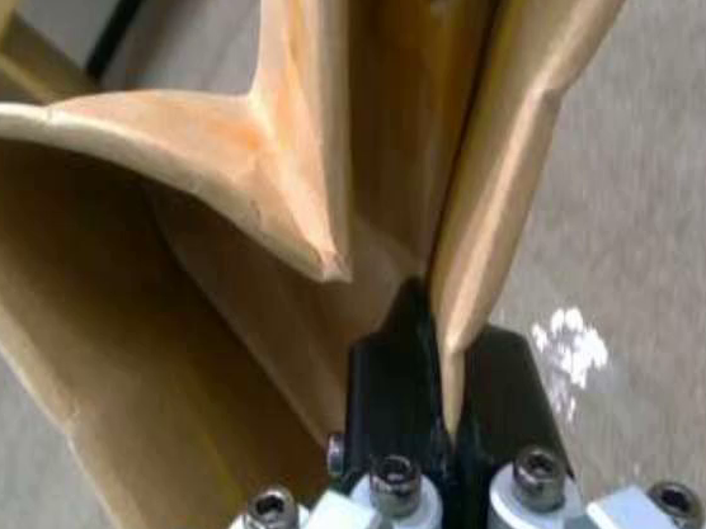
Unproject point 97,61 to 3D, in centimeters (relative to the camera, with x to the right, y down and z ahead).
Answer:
(-68.1, -40.4, 170.0)

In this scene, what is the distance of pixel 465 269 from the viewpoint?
0.323 ft

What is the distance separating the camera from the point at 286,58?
0.120 m

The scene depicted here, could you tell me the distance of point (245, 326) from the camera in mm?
148

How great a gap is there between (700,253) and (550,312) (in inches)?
3.74

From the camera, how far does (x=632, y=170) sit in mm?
408

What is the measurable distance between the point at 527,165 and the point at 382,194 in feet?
0.147

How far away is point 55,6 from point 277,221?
1.822 meters

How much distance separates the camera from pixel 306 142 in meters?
0.111

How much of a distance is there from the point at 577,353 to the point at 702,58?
0.547ft

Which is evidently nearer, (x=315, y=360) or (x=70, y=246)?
(x=70, y=246)

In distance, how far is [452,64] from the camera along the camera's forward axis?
0.121 m

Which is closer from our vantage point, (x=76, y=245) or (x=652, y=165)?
(x=76, y=245)

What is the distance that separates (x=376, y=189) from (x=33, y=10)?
180.0 cm

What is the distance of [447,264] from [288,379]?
2.25 inches

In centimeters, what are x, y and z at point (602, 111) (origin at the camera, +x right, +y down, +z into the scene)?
(17.9, -8.2, 44.5)

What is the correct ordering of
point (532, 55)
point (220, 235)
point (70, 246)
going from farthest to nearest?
point (220, 235) > point (70, 246) > point (532, 55)

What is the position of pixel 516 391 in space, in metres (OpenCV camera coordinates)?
(0.029, 0.017, 0.106)

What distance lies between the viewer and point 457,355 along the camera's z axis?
4.01 inches

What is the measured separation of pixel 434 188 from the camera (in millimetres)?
129

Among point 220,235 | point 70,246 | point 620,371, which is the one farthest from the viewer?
point 620,371

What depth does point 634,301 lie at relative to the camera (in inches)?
14.71

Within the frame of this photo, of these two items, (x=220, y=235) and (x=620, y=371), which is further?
(x=620, y=371)
